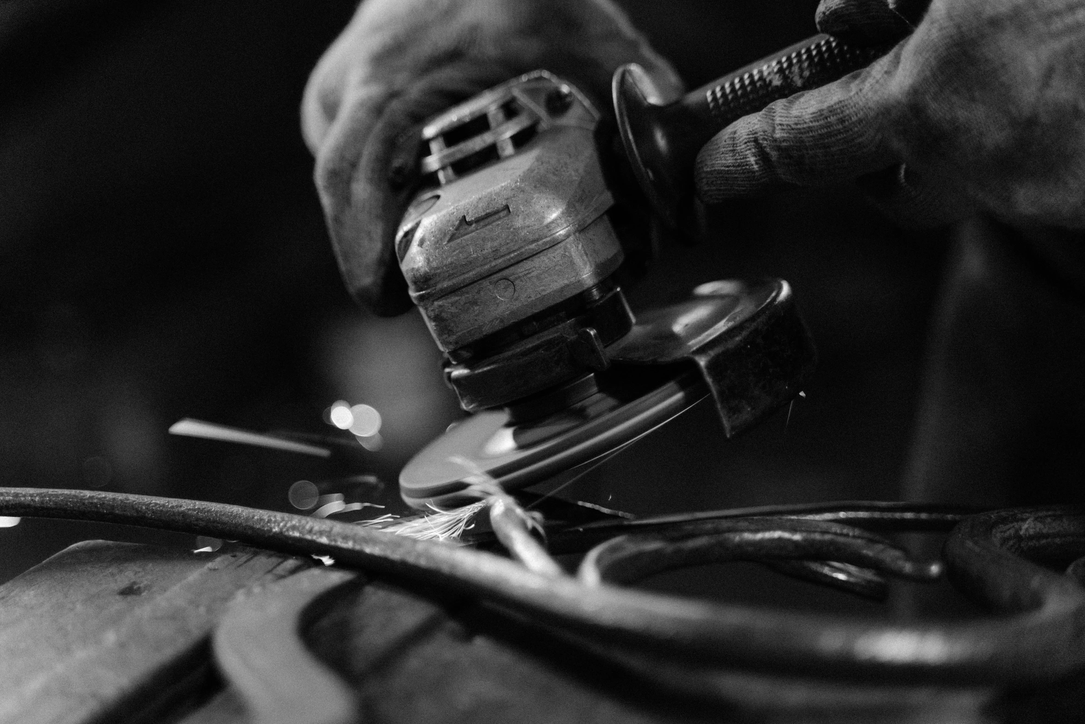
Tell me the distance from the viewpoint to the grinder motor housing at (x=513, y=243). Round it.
33 cm
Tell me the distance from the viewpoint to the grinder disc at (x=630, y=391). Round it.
34 cm
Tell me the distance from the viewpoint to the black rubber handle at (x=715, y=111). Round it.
35 cm
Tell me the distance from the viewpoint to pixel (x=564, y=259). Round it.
33 cm
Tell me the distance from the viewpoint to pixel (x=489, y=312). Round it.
34 cm
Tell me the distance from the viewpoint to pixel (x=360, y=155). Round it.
41 cm
